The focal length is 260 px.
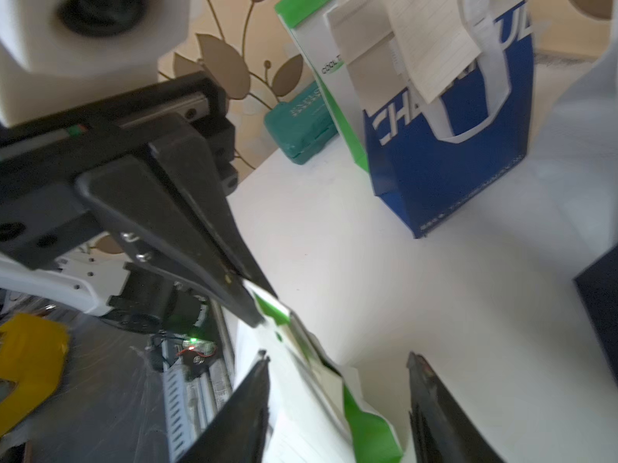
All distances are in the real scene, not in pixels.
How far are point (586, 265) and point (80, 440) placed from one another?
808mm

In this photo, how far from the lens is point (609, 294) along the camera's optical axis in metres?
0.201

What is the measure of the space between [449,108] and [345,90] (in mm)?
143

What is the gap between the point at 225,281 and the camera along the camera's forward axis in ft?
0.412

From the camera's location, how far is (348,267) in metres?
0.395

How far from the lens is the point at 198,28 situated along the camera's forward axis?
0.532m

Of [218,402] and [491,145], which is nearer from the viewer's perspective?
[491,145]

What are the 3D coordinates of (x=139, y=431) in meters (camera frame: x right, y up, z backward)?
(-0.268, -0.299, -0.452)

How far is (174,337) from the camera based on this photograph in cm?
46.3

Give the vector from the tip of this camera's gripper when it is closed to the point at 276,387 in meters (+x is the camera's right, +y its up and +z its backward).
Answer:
(-0.025, -0.022, -0.034)

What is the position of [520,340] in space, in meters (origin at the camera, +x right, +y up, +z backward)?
(0.221, -0.106, -0.251)

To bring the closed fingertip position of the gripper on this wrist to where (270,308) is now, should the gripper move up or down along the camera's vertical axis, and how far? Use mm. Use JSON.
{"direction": "up", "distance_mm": 19}

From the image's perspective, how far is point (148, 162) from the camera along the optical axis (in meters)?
0.127

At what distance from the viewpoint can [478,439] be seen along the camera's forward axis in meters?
0.060

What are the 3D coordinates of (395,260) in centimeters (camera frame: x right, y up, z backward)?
(12.6, -3.9, -36.2)

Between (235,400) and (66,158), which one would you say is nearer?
(235,400)

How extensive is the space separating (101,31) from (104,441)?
61.7 centimetres

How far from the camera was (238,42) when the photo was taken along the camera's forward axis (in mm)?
570

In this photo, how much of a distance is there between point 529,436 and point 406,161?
271mm

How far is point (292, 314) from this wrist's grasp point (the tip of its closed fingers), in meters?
0.026

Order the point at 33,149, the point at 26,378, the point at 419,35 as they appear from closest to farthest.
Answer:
the point at 33,149, the point at 419,35, the point at 26,378

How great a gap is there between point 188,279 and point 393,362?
0.855 feet

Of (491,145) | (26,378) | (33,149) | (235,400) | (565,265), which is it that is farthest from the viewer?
(26,378)

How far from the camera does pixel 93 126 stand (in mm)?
123

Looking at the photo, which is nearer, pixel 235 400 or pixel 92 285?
pixel 235 400

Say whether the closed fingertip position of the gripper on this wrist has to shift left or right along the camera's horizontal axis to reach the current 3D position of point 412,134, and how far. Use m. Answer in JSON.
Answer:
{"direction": "right", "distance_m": 0.102}

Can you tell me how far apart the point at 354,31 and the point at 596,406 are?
367 millimetres
